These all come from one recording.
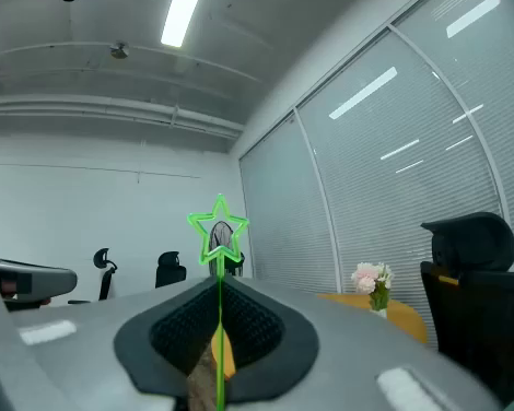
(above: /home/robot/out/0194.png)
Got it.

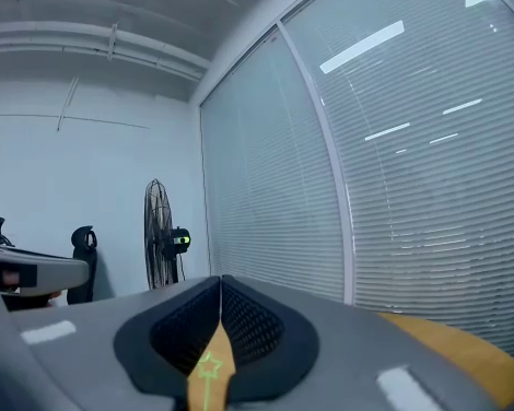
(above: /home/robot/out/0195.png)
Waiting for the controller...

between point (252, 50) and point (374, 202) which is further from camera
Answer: Point (252, 50).
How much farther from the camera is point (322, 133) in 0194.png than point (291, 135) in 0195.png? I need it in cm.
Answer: 51 centimeters.
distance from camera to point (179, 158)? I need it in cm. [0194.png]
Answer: 215 centimeters.
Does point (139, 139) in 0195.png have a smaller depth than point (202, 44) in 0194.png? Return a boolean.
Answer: True
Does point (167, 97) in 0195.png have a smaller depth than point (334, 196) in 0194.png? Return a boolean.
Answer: False
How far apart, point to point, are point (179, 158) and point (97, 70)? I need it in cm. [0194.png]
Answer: 169 centimeters.
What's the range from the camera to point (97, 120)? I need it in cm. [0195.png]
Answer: 100 centimeters.
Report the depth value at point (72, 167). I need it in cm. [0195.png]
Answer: 84 centimeters.
